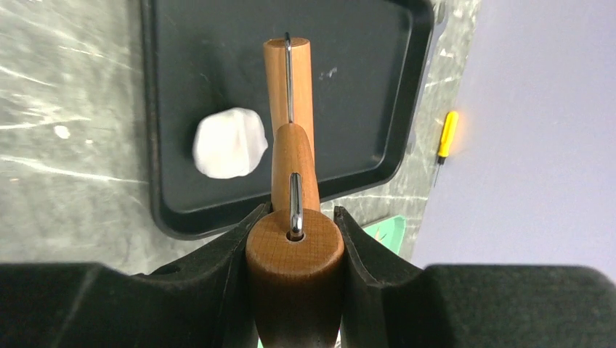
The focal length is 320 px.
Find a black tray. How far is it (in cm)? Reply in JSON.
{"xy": [206, 35], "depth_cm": 23.6}
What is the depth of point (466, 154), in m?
0.577
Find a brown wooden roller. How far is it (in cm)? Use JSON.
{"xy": [293, 267], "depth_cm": 9.1}
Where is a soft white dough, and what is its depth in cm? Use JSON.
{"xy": [229, 145], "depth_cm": 25.7}
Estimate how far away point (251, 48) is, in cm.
26.4
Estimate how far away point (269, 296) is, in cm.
9.3
